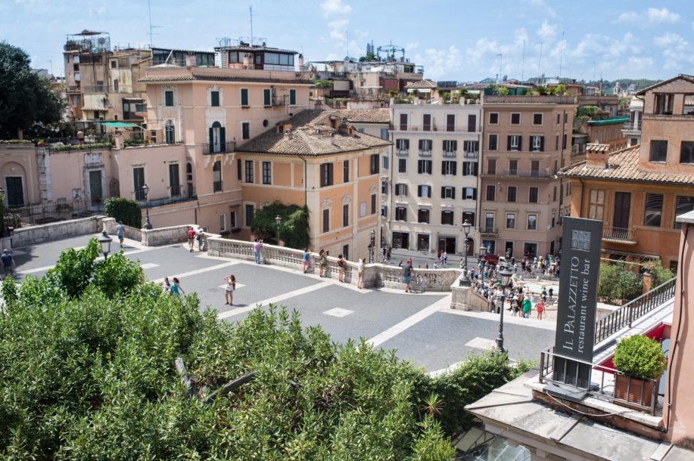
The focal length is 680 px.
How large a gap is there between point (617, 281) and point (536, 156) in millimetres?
36689

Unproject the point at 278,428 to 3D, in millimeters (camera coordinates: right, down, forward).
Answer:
(-1100, 3210, 10995)

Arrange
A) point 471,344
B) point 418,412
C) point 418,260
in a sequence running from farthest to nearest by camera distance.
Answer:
point 418,260 → point 471,344 → point 418,412

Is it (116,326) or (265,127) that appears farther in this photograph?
(265,127)

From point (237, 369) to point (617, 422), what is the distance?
7.19 metres

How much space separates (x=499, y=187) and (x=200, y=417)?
5543cm

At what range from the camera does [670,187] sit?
98.9ft

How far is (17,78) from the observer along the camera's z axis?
46127mm

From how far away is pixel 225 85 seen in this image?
47.4 metres

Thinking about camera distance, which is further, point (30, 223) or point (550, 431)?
point (30, 223)

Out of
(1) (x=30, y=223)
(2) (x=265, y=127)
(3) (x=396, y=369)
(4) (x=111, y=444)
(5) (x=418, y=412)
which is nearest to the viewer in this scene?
(4) (x=111, y=444)

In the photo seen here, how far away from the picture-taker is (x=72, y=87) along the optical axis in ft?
239

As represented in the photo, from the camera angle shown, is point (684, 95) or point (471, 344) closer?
point (471, 344)

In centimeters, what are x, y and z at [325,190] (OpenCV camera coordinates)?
(-142, -266, 4580)

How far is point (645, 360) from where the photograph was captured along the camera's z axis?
7.96m

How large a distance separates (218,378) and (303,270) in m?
18.3

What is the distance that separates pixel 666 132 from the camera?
30.7m

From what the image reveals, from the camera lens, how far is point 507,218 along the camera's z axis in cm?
6380

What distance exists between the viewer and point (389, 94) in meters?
70.0

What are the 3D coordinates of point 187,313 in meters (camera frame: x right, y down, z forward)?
(-3.49, 1.81, 14.91)

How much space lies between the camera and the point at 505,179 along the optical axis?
62630mm

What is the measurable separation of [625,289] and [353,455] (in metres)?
18.5

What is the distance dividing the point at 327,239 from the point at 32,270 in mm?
21528
